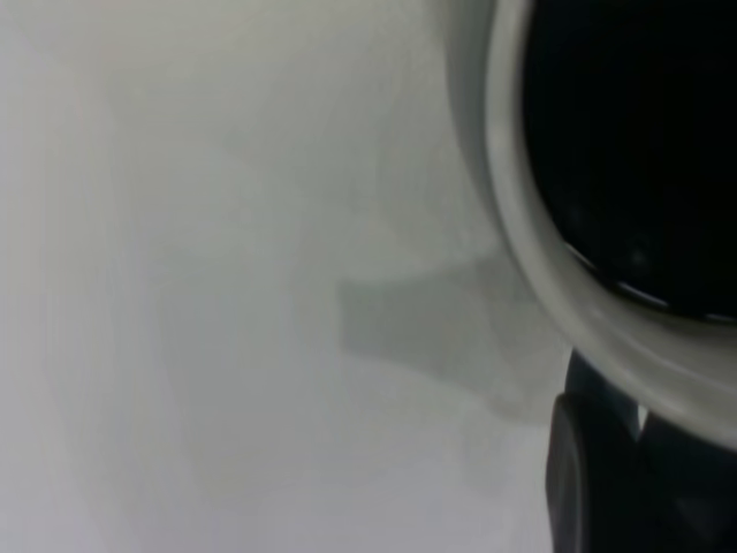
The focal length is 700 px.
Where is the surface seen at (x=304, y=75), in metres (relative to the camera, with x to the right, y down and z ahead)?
(-0.019, -0.057, 0.192)

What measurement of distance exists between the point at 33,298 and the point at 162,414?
0.058m

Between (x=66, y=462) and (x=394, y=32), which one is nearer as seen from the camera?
(x=394, y=32)

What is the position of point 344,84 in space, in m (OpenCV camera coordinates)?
(-0.008, -0.054, 0.191)

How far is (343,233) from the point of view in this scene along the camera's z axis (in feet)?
0.676

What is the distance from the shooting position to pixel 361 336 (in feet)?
0.704

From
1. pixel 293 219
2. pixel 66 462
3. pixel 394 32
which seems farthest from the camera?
pixel 66 462

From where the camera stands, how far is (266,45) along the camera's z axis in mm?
192

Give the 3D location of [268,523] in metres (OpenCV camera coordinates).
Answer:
(-0.038, 0.085, 0.251)

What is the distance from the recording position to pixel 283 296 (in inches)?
8.49

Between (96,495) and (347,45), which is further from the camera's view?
(96,495)

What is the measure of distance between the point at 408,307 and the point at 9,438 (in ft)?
0.540

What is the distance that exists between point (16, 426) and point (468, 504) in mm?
167

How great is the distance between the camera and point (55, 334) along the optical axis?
24.4cm

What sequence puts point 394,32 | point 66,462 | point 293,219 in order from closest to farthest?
point 394,32
point 293,219
point 66,462

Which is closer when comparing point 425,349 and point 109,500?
point 425,349

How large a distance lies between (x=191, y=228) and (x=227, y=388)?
55mm

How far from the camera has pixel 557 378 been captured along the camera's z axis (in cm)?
20.8

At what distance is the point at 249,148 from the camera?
8.01 inches

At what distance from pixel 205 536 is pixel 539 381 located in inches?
5.46

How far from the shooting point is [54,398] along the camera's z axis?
25.4cm

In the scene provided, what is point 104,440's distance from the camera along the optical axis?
25.7 centimetres

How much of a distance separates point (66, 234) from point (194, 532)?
11.8 centimetres
